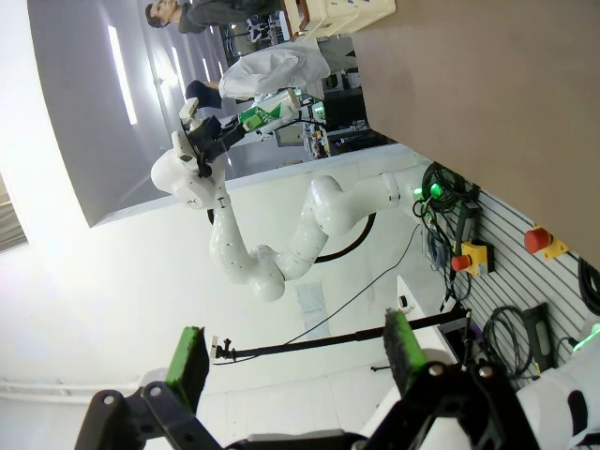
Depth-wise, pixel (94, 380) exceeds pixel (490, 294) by 6.0 feet.
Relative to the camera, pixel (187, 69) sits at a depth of 14.6 feet.
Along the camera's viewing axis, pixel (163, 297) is 7.3 feet out.
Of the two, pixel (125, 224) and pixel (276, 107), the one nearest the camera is pixel (276, 107).
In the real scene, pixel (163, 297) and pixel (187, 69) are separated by 12.2 feet, point to point.
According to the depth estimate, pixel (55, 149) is 5.7 feet from the camera.
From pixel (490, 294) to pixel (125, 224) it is 6.7 feet.
